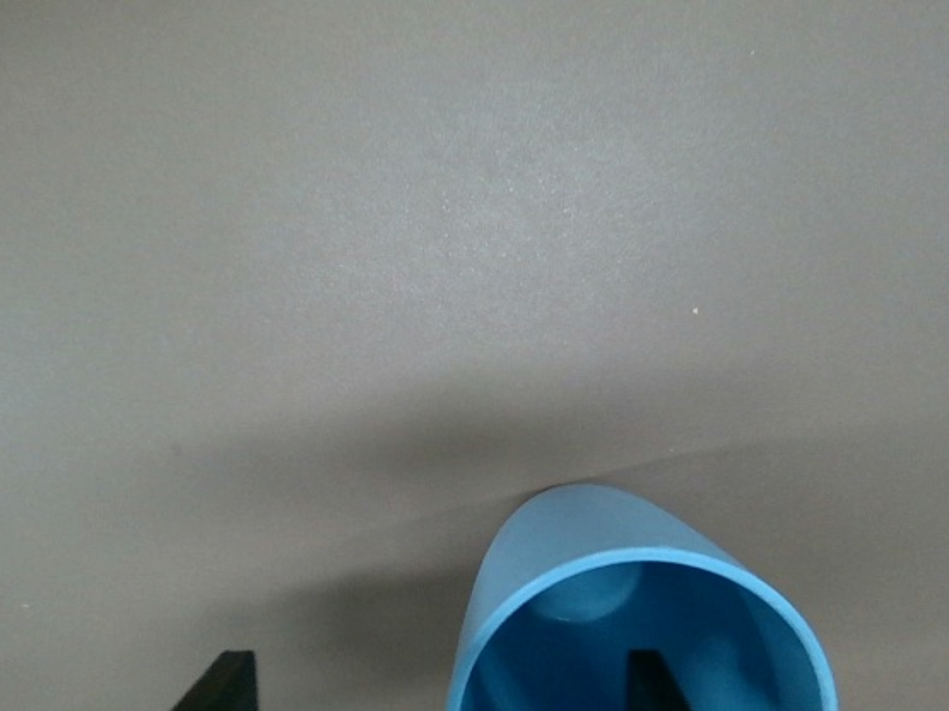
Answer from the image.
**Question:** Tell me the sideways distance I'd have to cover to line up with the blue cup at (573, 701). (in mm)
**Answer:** The sideways correction needed to align the end effector with the blue cup at (573, 701) is 38 mm to the right.

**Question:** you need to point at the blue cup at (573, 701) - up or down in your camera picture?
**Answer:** Judging by the wrist camera, the tool tip reaches alignment with the blue cup at (573, 701) by moving down.

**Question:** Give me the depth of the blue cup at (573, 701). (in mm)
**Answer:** The camera is separated from the blue cup at (573, 701) by 202 mm.

